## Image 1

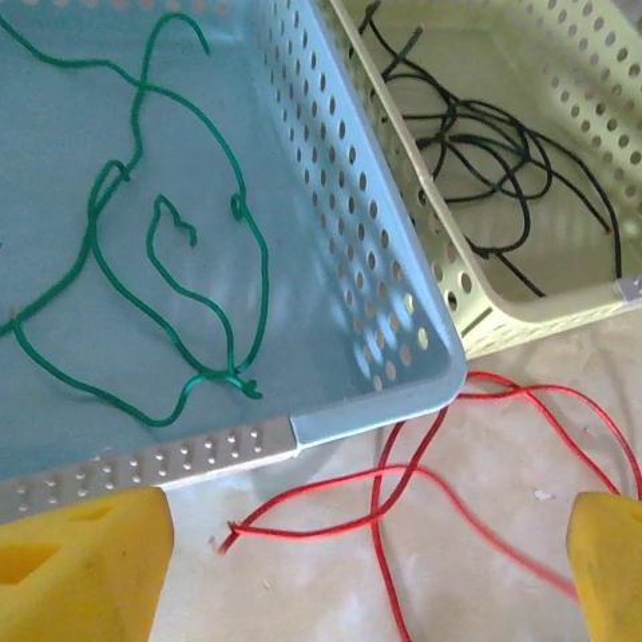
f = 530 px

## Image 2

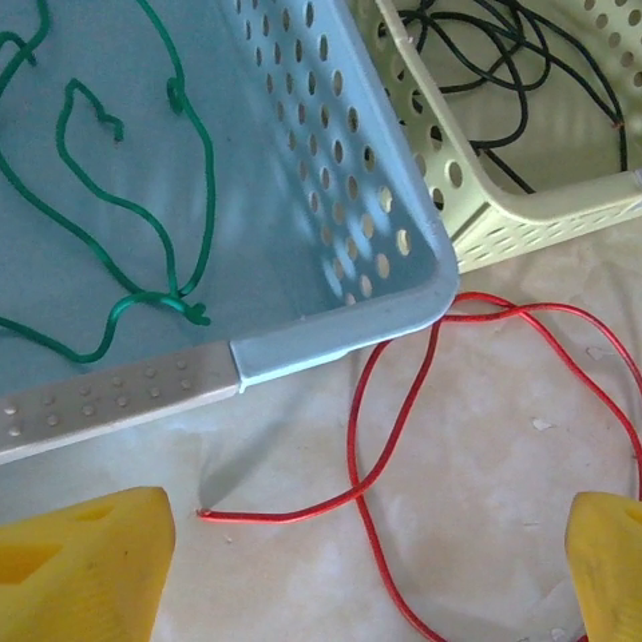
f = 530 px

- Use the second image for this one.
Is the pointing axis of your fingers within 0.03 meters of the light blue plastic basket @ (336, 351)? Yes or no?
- Yes.
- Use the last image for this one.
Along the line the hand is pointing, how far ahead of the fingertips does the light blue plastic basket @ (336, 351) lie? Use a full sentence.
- Along the tool axis, the light blue plastic basket @ (336, 351) sits beyond the tool tip by 0.039 meters.
